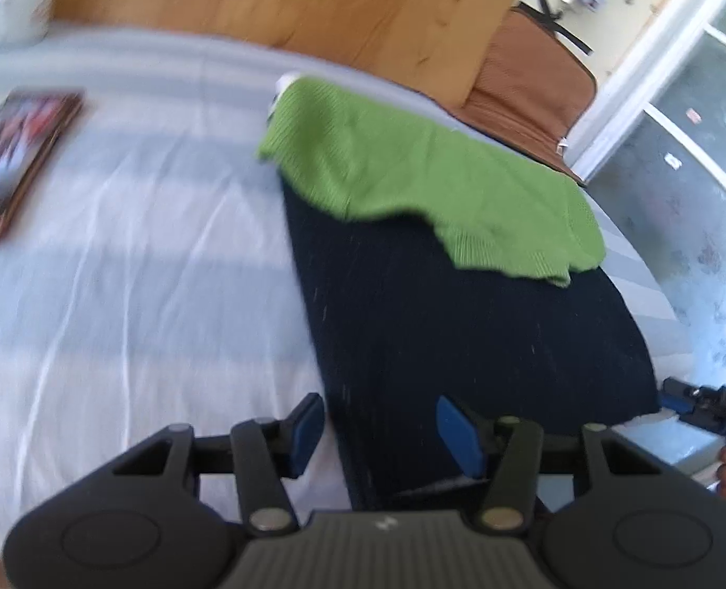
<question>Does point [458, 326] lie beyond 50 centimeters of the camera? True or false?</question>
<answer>False</answer>
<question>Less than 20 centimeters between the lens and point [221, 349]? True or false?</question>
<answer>True</answer>
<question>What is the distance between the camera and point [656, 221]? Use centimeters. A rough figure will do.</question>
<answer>61</answer>
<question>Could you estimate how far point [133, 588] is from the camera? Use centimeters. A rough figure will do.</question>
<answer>4</answer>
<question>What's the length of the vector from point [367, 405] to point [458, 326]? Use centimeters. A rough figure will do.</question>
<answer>8</answer>
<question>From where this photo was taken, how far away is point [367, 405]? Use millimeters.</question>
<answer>171</answer>
